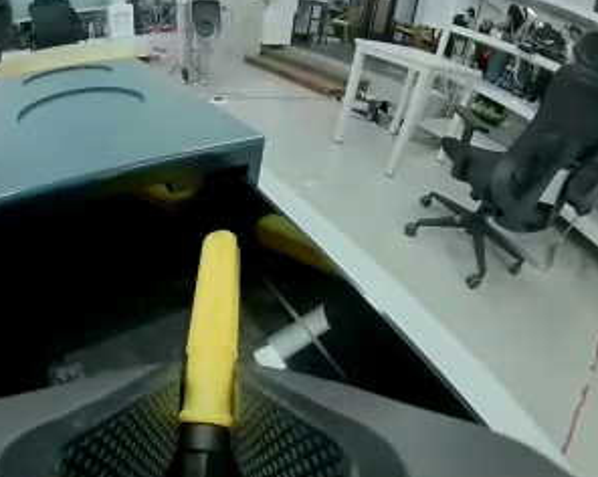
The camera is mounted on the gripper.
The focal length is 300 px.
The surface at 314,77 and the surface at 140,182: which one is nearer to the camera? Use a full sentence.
From the camera's viewpoint, the closer of the surface at 314,77 and the surface at 140,182 is the surface at 140,182.
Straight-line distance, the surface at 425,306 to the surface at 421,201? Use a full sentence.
Between the surface at 425,306 and the surface at 421,201, the distance is 82 cm.
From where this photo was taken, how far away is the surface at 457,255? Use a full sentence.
In camera coordinates, the surface at 457,255 has a depth of 161 cm.
